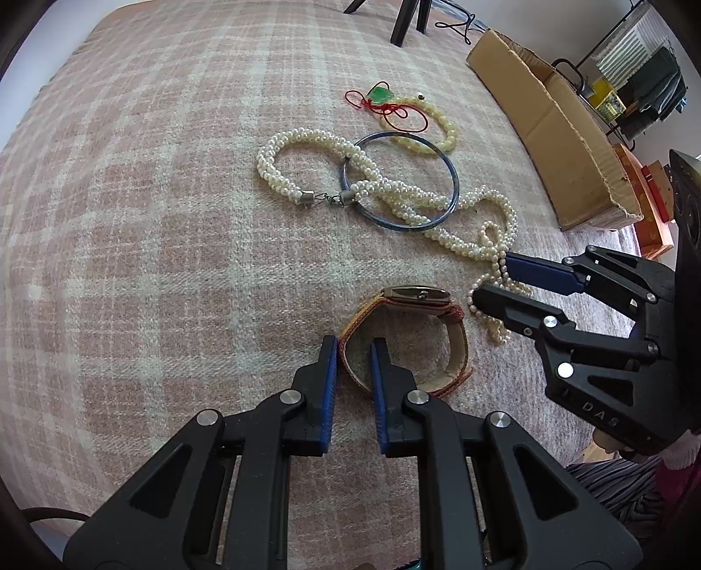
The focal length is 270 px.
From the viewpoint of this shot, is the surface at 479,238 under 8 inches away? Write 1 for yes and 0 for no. 1
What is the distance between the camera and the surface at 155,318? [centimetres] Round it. 10 centimetres.
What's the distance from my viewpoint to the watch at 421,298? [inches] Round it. 4 inches.
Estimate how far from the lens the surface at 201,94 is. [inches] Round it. 5 inches.
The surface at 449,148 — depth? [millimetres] 168 millimetres.
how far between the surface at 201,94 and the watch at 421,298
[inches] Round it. 8 inches.
